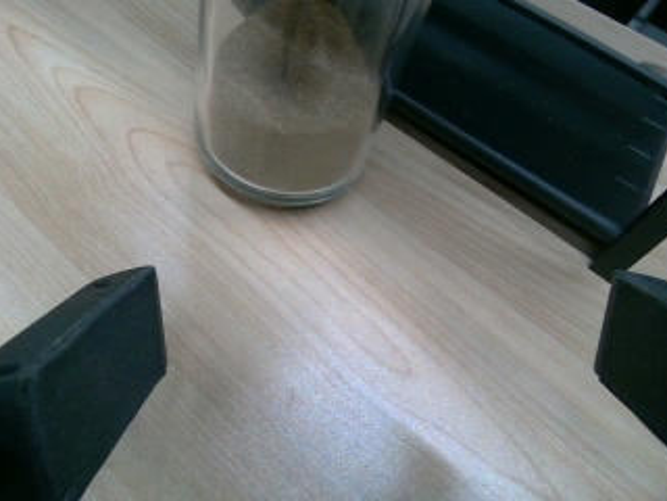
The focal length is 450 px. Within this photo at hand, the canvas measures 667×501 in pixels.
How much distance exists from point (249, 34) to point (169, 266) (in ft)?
0.215

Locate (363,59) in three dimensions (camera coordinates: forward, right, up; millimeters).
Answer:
(117, 8, 49)

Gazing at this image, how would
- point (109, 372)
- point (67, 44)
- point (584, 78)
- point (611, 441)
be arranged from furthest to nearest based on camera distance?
point (584, 78) → point (67, 44) → point (611, 441) → point (109, 372)

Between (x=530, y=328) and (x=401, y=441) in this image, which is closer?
(x=401, y=441)

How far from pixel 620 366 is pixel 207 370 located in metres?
0.091

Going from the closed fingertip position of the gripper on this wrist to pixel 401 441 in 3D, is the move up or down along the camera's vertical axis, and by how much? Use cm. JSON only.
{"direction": "down", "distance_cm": 4.0}

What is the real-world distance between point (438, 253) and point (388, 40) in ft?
0.244

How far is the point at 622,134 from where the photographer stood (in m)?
0.237

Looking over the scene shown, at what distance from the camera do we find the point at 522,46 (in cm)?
27.8

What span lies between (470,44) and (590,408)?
207 millimetres

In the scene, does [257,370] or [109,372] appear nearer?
[109,372]

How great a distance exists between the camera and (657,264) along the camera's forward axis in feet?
0.626

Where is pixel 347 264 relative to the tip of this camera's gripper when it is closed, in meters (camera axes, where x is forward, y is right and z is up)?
(0.034, -0.006, 0.004)

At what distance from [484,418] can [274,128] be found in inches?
3.92

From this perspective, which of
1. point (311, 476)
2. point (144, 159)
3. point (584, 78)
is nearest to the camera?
point (311, 476)

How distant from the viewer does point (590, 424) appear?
131mm

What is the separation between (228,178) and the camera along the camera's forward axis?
14.6 centimetres

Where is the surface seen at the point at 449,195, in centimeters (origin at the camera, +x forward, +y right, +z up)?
(18.4, 4.7, 2.2)

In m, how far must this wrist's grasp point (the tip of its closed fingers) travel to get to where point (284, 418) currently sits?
0.039

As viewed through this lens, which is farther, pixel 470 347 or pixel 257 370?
pixel 470 347

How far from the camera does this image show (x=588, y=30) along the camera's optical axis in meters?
0.386

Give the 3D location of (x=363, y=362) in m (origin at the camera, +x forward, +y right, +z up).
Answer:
(0.125, 0.008, -0.031)

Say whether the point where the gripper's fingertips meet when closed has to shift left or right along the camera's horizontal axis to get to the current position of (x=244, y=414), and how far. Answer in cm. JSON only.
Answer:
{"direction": "left", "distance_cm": 3.1}

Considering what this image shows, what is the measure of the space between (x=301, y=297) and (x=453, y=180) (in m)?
0.093

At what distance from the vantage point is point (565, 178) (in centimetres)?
19.3

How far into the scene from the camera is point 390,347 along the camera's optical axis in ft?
0.428

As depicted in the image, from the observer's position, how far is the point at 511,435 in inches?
4.83
